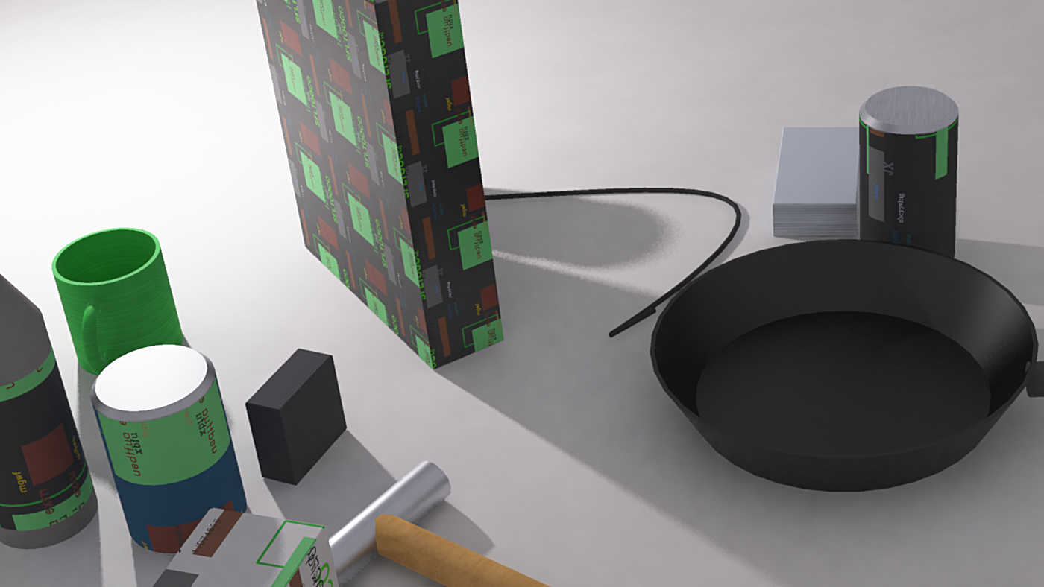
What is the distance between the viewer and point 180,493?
42.76 inches

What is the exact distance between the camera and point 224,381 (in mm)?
1268

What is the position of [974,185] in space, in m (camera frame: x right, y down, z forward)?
(0.340, -0.082, 1.381)

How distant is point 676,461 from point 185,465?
301mm

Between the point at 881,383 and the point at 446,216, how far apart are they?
0.30m

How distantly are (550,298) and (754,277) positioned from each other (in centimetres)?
15.2

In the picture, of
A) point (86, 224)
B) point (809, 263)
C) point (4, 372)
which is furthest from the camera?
point (86, 224)

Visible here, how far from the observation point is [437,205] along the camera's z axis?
3.915ft

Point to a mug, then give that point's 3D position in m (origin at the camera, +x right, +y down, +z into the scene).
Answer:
(118, 302), at (-0.275, 0.006, 1.254)

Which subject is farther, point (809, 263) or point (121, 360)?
point (809, 263)

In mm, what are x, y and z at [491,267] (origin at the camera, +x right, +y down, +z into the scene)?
(-21, -17, 1239)

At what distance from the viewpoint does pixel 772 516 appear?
3.569 feet

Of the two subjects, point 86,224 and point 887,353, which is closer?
point 887,353

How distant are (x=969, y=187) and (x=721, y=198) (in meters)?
0.19

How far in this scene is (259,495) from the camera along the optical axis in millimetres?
1157

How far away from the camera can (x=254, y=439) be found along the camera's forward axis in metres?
1.15

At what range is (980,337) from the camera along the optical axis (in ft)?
3.91

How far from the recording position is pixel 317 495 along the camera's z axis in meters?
1.15
